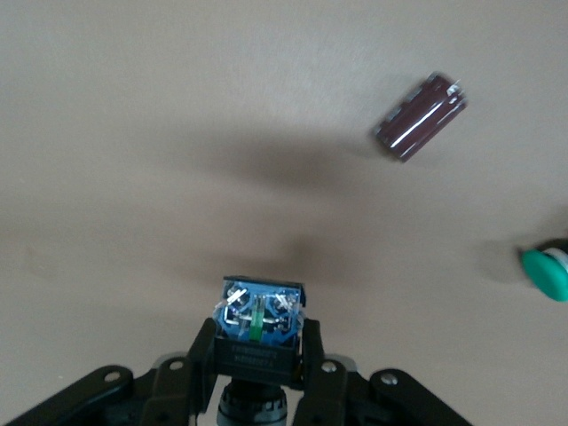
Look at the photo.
Say which is nearer to the lens: the green button cap or point (142, 335).
the green button cap
Along the viewing direction, how far away is point (192, 273) (centimetres)?
27.6 cm
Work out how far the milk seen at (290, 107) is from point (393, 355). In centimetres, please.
no milk in view
